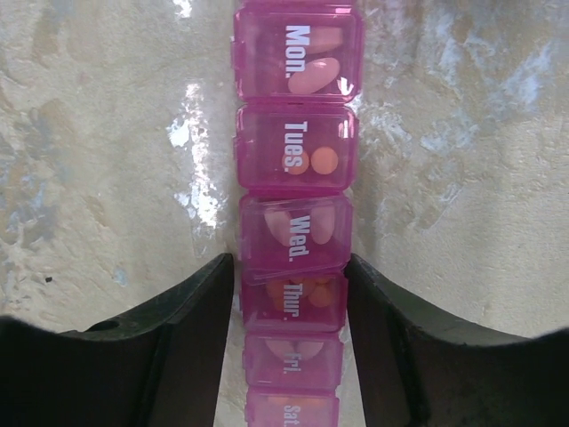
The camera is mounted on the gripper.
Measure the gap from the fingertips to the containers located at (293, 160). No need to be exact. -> Distance is 5cm.
